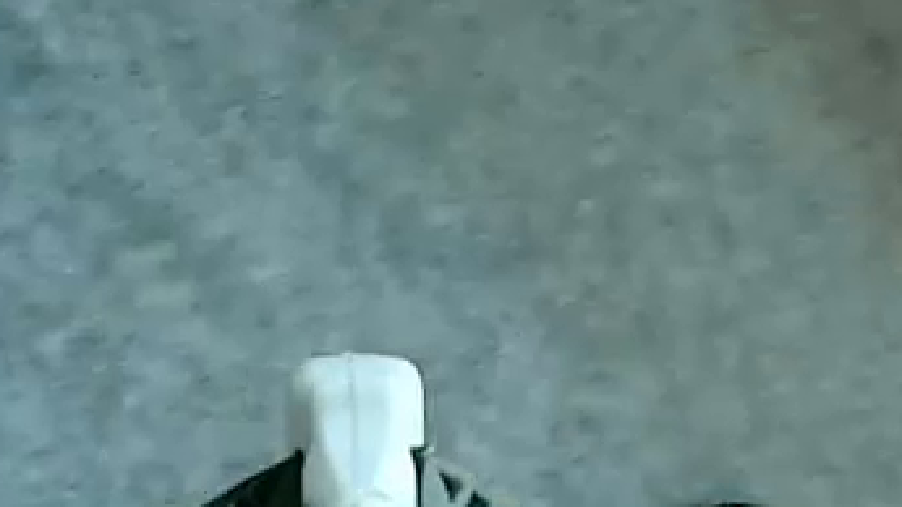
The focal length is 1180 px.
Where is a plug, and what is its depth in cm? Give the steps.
Position in the image: (356, 406)
Endpoints: (304, 501), (417, 501)
Size in pixels = 417 - 304 = 113 px
Actual size ≈ 1.2 cm
Distance from the camera = focal length × actual size / size in pixels = 1180 × 1.2 / 113 = 12.5 cm
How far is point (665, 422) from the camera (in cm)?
28.5
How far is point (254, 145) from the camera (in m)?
0.223
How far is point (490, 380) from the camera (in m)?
0.253
